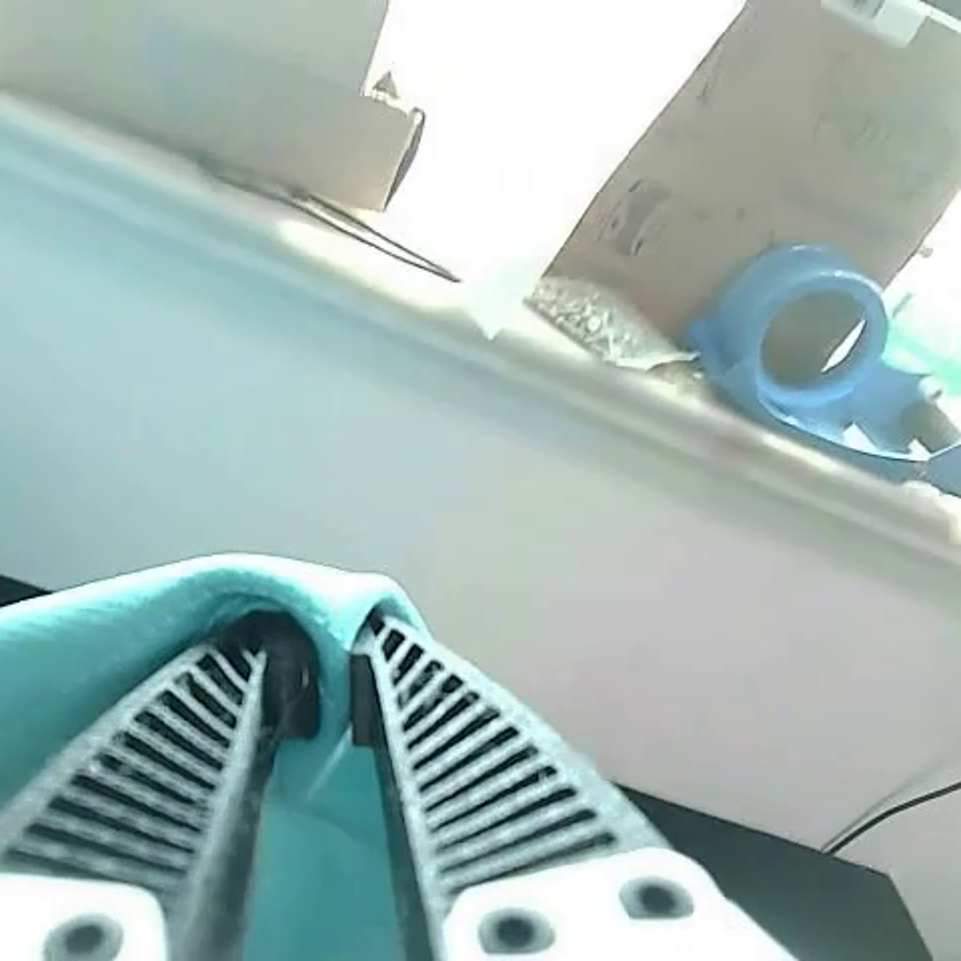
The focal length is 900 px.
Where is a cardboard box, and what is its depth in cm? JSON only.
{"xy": [853, 151], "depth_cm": 49.5}
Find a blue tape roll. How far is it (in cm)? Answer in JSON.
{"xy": [793, 361], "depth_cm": 54.6}
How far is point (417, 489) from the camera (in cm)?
50.8
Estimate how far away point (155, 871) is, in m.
0.082
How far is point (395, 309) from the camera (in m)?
0.452
